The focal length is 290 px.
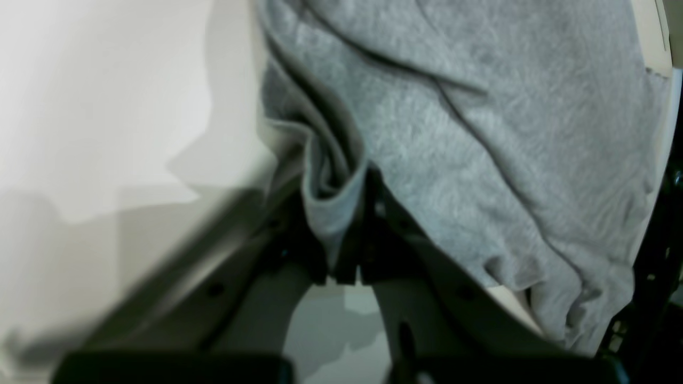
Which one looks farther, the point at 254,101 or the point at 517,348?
the point at 254,101

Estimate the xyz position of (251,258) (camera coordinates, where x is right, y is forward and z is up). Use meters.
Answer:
(-0.024, 0.072, -0.016)

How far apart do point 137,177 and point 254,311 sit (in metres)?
0.063

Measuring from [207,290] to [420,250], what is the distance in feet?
0.168

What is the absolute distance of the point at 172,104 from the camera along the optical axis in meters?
0.093

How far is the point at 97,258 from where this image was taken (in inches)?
3.65

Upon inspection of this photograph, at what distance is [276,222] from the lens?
0.088 m

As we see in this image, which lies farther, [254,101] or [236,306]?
[254,101]

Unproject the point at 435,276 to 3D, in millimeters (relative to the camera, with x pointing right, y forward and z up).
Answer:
(20, 67, -19)

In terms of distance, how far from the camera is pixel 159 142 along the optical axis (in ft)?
0.308

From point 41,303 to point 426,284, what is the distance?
11.6 cm

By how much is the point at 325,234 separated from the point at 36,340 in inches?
3.83

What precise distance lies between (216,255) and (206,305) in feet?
0.180

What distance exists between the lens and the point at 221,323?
5.5 cm

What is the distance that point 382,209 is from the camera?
92 millimetres

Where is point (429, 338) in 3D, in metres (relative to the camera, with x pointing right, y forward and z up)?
(0.019, 0.065, -0.032)

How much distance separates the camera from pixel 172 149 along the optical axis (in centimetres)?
9.6

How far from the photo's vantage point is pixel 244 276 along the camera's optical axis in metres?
0.067

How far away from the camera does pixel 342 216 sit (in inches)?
3.74
